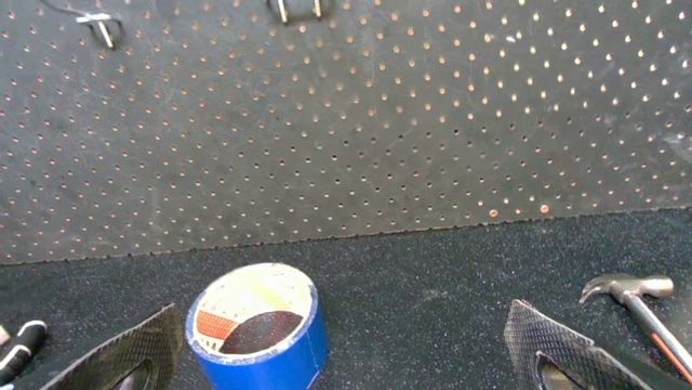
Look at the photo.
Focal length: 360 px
- How far should the end effector advance along its axis to be level with the hammer at [619, 285]? A rough figure will do. Tell me briefly.
- Roughly 13 cm ahead of the tips.
- What planar nudge makes the fingers point straight at the blue tape roll at [282, 367]? A rough figure will do. Answer in a sentence.
- Go 4 cm left and 12 cm down.
- Give me the depth of the blue tape roll at [282, 367]. A rough figure will do. Tell me briefly.
- Around 22 cm.
- How far must the arm move sideways so the gripper is aligned with the hammer at [619, 285]? A rough figure will do. Tell me briefly.
- 20 cm right, roughly.
